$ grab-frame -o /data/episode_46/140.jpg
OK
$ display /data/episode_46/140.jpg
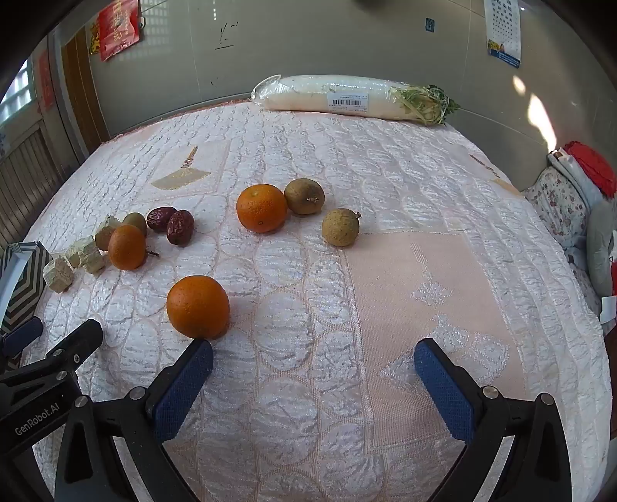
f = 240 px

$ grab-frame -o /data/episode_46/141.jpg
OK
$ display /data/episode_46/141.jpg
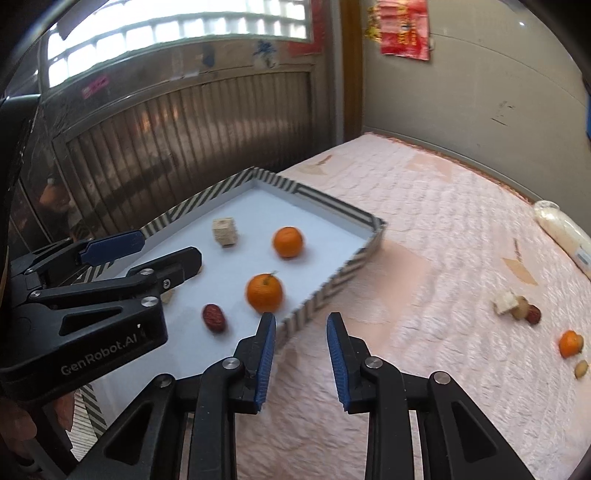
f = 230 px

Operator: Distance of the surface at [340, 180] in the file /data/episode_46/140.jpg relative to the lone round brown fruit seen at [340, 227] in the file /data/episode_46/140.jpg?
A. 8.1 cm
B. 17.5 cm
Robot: A
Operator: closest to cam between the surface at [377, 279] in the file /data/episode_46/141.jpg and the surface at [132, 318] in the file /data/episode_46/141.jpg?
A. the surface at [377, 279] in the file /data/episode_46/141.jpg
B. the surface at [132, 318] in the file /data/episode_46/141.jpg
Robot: B
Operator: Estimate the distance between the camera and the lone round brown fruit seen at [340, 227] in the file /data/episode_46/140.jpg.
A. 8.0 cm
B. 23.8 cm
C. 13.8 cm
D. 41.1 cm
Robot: C
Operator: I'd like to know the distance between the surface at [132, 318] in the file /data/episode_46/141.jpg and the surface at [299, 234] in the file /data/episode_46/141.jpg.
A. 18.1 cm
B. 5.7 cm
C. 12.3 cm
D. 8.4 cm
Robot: A
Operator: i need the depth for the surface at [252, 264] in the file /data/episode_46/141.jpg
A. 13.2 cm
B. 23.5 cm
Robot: B
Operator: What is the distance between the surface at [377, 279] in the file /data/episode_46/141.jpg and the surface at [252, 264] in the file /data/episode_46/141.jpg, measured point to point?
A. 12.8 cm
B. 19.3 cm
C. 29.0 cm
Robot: A
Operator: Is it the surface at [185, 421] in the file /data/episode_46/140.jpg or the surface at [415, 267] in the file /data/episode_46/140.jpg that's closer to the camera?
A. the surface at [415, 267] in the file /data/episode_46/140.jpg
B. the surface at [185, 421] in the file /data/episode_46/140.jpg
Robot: B
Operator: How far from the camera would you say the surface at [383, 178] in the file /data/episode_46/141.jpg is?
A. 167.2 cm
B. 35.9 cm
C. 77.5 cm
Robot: B
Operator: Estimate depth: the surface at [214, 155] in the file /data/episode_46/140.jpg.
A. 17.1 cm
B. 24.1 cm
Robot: B
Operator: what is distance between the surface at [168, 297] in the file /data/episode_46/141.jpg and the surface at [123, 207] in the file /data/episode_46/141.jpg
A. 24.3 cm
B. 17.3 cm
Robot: A
